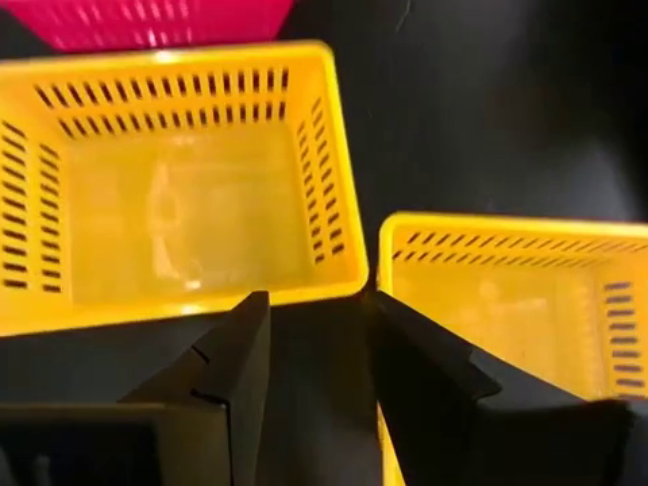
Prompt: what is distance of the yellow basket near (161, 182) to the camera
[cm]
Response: 22.9 centimeters

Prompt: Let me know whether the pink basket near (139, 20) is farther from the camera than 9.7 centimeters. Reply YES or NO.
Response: YES

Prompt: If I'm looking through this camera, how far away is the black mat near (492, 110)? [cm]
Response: 26.8 centimeters

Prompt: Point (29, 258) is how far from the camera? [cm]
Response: 18.2 centimeters

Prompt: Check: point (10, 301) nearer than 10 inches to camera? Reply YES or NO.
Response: YES

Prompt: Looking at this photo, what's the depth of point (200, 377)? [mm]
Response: 64 millimeters

